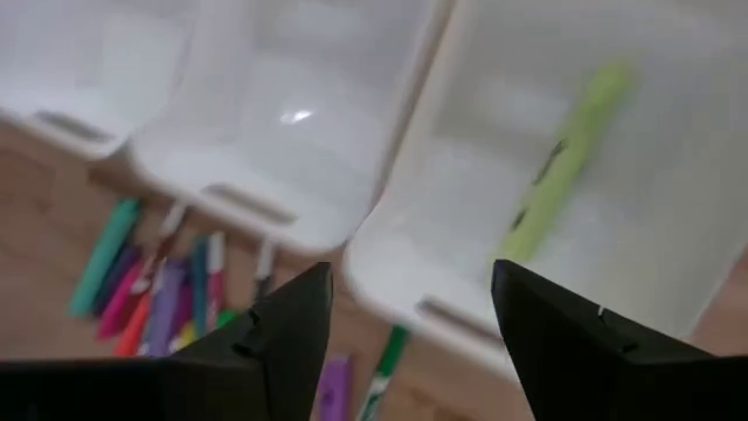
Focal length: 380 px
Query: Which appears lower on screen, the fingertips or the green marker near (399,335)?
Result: the green marker near (399,335)
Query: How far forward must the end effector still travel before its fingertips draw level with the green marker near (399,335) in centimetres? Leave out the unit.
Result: 11.9
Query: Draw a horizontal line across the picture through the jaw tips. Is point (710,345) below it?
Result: yes
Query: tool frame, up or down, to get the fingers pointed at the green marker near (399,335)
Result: down
